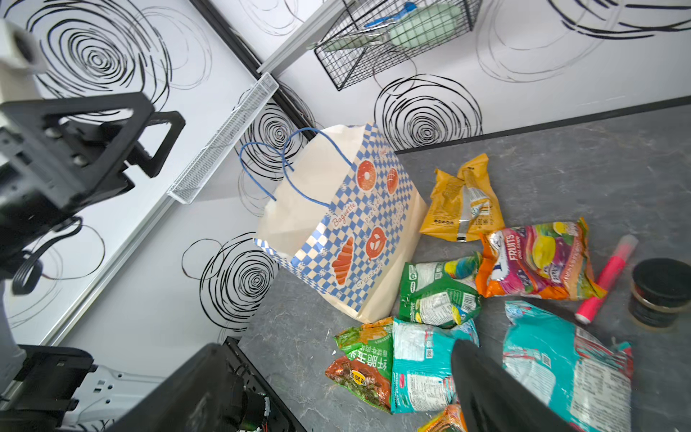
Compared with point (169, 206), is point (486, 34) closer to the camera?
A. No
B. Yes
B

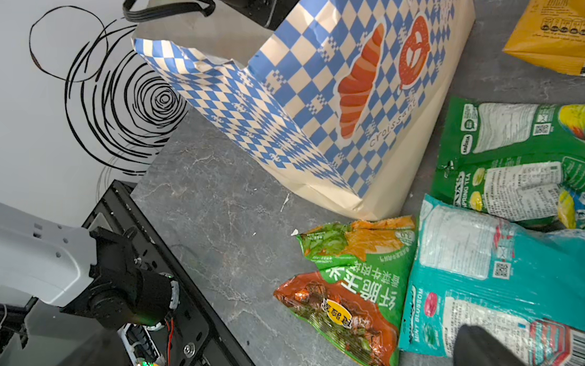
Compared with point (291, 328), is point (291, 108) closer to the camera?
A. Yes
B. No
A

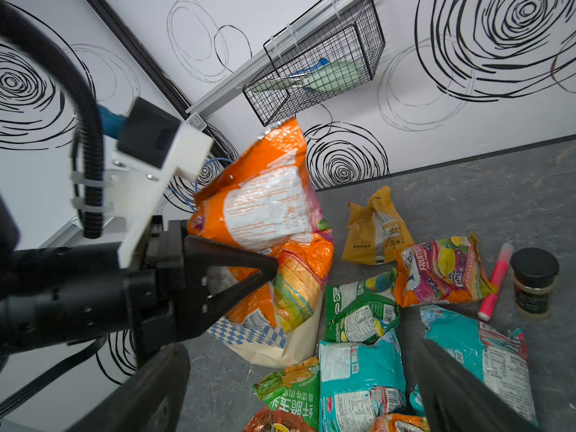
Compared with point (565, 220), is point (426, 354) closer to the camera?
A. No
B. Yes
B

